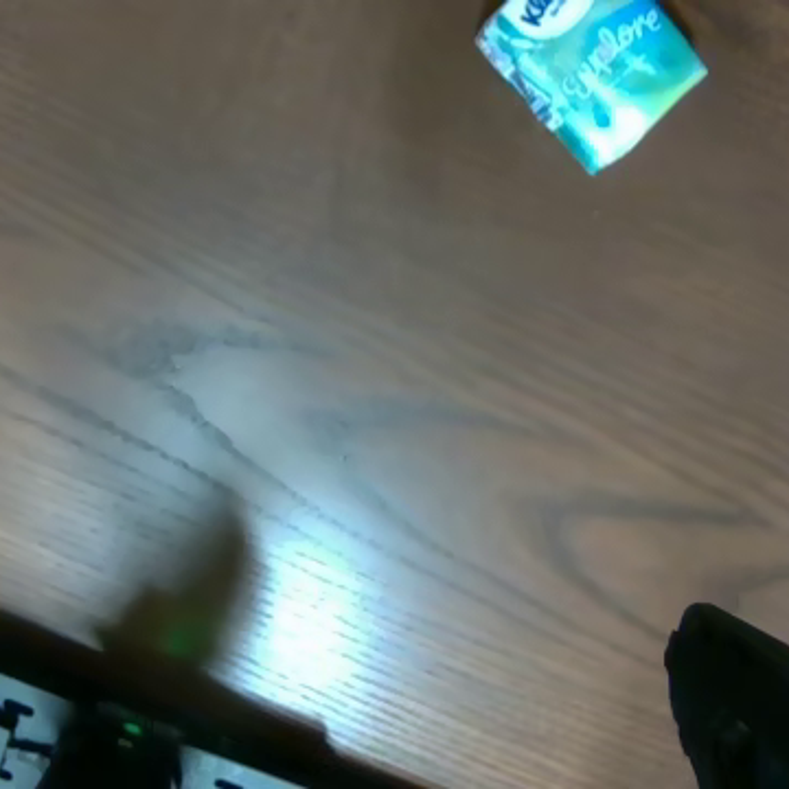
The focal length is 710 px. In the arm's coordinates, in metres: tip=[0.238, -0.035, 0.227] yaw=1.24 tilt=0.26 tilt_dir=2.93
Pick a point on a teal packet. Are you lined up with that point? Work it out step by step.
Teal packet: at (599, 62)
Going straight down, the gripper lands at: (331, 368)
Gap right in the picture: about 0.101 m
Gap up in the picture: about 0.125 m
Picture right, in the arm's axes = (cos(yaw), sin(yaw)) = (cos(1.24), sin(1.24)) = (0.325, 0.946)
Picture up, in the arm's axes = (-sin(yaw), cos(yaw)) = (-0.946, 0.325)
Move = gap right * picture right + gap up * picture up = 0.101 * (0.325, 0.946) + 0.125 * (-0.946, 0.325) = (-0.085, 0.136) m
New position = tip + move = (0.238, -0.035) + (-0.085, 0.136) = (0.153, 0.101) m
Distance to move = sqrt((-0.085)^2 + 0.136^2) = 0.160 m
Lined up (within 0.02 m)? 0.160 >= 0.02, so no
